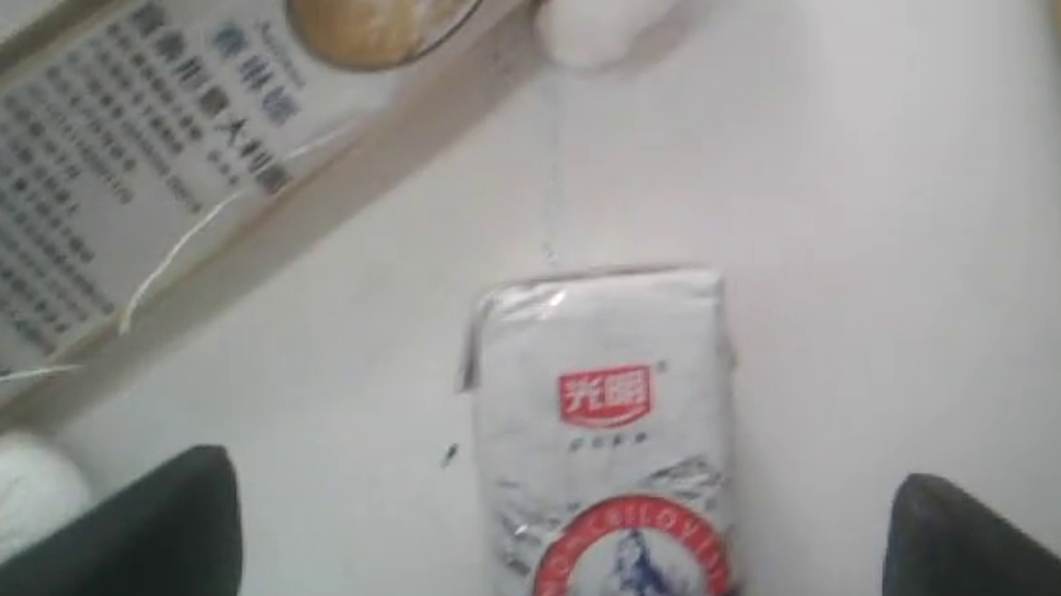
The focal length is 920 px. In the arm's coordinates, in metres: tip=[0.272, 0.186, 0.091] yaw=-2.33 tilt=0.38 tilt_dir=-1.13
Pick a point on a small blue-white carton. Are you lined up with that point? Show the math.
Small blue-white carton: at (613, 513)
Going straight down, the gripper lands at: (536, 472)
Offset right in the picture: about 0.013 m
Offset up in the picture: about -0.007 m
Picture right, in the arm's axes = (cos(yaw), sin(yaw)) = (cos(-2.33), sin(-2.33)) = (-0.688, -0.725)
Picture up, in the arm's axes = (-sin(yaw), cos(yaw)) = (0.725, -0.688)
Move = offset right * picture right + offset up * picture up = 0.013 * (-0.688, -0.725) + (-0.007) * (0.725, -0.688) = (-0.014, -0.005) m
New position = tip + move = (0.272, 0.186) + (-0.014, -0.005) = (0.258, 0.181) m
Distance to move = sqrt((-0.014)^2 + (-0.005)^2) = 0.015 m
Lined up (within 0.02 m)? 0.015 < 0.02, so yes
